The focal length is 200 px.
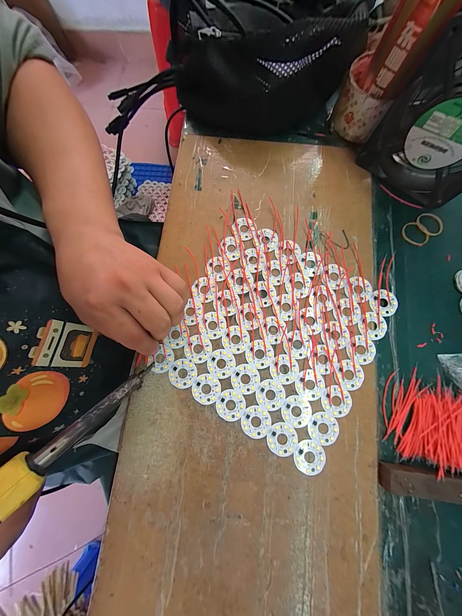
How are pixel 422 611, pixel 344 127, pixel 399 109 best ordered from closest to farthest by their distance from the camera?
pixel 422 611 → pixel 399 109 → pixel 344 127

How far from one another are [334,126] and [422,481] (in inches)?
16.66

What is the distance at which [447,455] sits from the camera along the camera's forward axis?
0.626 feet

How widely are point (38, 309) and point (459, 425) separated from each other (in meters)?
0.413

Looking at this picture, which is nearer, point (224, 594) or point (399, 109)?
point (224, 594)

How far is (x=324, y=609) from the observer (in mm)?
176

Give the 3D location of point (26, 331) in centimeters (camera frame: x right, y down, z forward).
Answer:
(-17.5, 2.0, 17.0)

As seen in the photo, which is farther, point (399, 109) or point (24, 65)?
point (399, 109)

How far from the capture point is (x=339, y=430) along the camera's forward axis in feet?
0.666

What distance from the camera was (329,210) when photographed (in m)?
0.253

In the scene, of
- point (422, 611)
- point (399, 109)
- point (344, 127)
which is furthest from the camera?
point (344, 127)

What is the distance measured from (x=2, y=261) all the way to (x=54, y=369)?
102 mm

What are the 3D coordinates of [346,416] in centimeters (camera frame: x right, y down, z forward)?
(12.0, 11.2, 20.6)

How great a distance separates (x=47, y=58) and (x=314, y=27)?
276 mm

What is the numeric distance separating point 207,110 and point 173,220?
0.163 meters

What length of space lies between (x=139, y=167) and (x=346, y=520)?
1116 millimetres

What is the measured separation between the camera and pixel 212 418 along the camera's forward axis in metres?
0.210

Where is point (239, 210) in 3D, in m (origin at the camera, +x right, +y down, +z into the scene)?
(0.011, -0.127, 0.258)

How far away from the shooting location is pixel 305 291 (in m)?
0.232

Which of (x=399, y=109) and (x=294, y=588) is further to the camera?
(x=399, y=109)

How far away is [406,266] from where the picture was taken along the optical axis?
9.45 inches

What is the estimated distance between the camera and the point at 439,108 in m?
0.188

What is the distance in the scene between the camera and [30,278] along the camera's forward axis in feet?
0.590
